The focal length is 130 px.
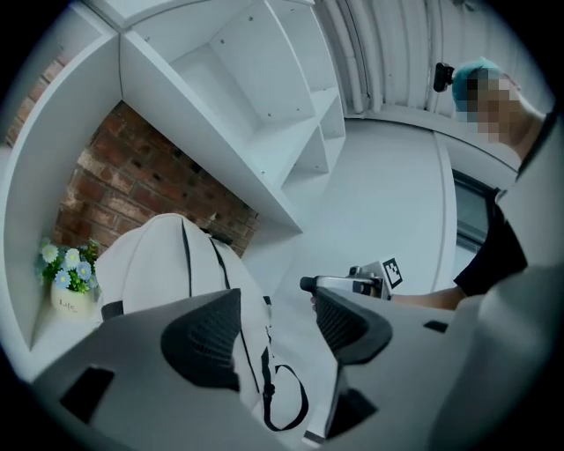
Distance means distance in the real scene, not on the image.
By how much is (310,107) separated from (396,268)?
496 millimetres

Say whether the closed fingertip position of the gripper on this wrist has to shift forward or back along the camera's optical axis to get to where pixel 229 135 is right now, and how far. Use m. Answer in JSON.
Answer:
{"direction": "forward", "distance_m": 0.075}

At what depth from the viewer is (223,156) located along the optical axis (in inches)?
9.40

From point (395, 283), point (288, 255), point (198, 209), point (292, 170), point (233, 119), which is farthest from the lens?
point (292, 170)

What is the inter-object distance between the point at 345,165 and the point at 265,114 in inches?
31.25

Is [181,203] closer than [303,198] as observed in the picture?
Yes

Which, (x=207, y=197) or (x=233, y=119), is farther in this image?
(x=207, y=197)

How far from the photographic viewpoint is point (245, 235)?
71.0 cm

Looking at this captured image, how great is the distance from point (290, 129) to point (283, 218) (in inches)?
12.32

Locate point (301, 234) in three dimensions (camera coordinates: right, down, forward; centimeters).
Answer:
(8.2, 4.3, 56.0)

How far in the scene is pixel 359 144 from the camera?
1.00 m

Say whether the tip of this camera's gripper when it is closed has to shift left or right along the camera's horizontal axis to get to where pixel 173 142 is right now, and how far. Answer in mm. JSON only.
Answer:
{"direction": "left", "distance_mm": 306}

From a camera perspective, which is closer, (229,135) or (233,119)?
(229,135)

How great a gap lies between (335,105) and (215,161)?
2.152 ft

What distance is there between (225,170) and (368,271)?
0.40 metres

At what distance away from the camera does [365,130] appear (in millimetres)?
1034

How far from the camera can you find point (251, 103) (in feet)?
1.31

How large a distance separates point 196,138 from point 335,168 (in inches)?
40.77

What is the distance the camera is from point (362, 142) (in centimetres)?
99.5

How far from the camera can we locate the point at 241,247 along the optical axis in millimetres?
714

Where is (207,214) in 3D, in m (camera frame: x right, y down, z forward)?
(-0.302, -0.041, 0.495)

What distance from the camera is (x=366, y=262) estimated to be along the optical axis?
67.3 cm

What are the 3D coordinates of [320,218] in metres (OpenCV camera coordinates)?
(0.261, -0.046, 0.897)

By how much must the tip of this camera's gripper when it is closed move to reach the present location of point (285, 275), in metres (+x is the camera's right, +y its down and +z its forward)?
(0.015, 0.281, 0.736)

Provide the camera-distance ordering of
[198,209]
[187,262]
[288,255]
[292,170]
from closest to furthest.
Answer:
[187,262]
[198,209]
[288,255]
[292,170]

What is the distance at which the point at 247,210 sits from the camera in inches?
26.06

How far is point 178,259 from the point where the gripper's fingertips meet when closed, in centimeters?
16.4
